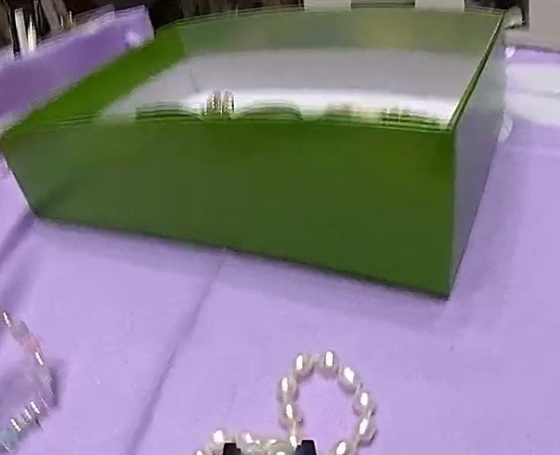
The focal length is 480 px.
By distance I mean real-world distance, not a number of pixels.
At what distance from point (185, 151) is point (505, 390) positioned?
15.4cm

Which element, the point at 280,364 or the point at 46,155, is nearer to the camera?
the point at 280,364

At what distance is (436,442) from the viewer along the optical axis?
133 millimetres

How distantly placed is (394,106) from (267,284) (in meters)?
0.192

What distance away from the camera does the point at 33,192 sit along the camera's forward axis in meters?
0.282

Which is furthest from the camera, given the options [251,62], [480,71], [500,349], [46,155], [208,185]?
[251,62]

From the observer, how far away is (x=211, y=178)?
20.0cm

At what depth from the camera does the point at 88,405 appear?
169 mm

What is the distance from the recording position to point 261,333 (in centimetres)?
18.4

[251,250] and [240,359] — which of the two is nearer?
[240,359]

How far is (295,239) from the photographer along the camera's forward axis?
0.201 m

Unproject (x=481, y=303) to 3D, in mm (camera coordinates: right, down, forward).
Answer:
(80, 27, 176)

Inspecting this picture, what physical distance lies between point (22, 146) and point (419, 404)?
0.252 m

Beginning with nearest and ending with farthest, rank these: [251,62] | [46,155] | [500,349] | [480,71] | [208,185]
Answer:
[500,349] < [480,71] < [208,185] < [46,155] < [251,62]

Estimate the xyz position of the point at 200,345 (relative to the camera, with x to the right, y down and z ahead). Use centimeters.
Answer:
(-3.2, 4.6, 18.5)

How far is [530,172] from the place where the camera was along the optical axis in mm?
246

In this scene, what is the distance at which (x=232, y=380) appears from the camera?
0.550 feet

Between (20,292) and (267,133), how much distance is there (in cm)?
17.2

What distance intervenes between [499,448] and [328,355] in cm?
7.0

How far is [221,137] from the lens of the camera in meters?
0.183

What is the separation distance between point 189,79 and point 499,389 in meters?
0.374

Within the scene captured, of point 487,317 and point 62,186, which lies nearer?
point 487,317

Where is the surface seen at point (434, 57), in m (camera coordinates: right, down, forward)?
(0.107, -0.125, 0.313)
